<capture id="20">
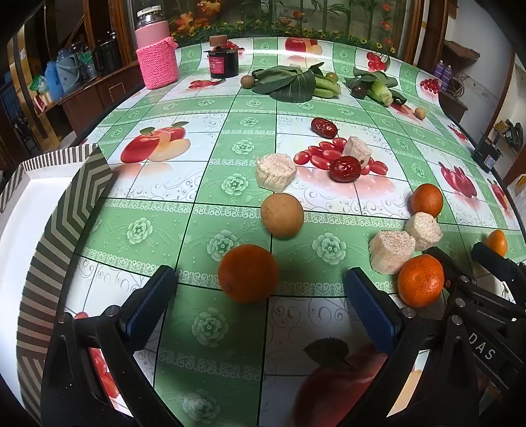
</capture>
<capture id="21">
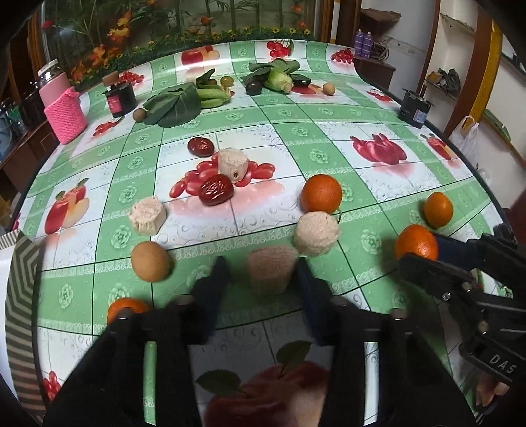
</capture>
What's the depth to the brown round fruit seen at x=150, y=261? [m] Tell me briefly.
Roughly 0.108 m.
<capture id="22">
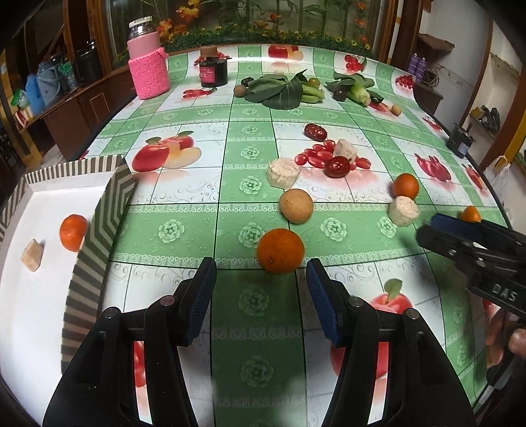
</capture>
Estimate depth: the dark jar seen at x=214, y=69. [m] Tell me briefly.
It's about 0.311 m away.
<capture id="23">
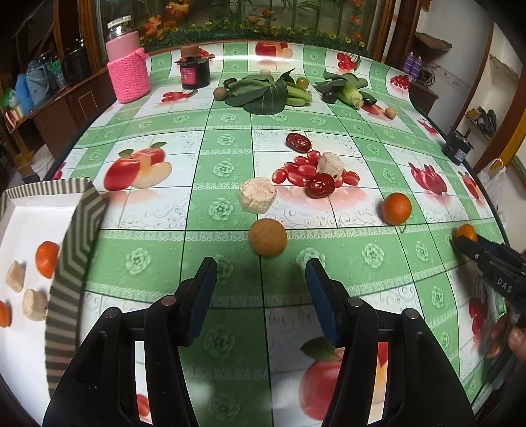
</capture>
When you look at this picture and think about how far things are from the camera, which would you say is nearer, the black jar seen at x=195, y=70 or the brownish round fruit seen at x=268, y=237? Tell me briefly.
The brownish round fruit, by the look of it.
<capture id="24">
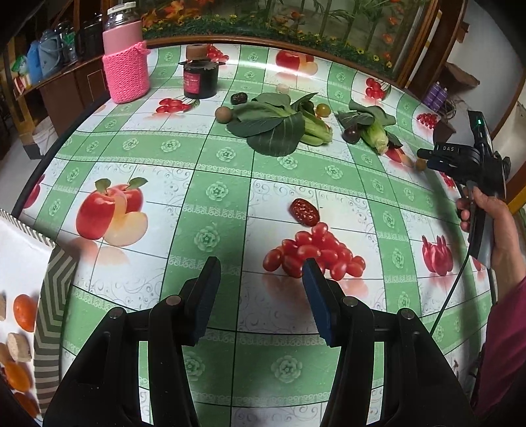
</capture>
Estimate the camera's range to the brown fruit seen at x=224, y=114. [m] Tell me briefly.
The brown fruit seen at x=224, y=114 sits about 0.233 m away.
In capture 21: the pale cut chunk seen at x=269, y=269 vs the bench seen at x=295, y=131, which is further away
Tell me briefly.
The bench sits farther back.
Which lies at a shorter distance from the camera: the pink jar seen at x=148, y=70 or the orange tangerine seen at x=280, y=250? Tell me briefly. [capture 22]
The closer one is the orange tangerine.
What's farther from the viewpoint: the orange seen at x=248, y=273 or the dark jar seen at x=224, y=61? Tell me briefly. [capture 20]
The dark jar, I'd say.
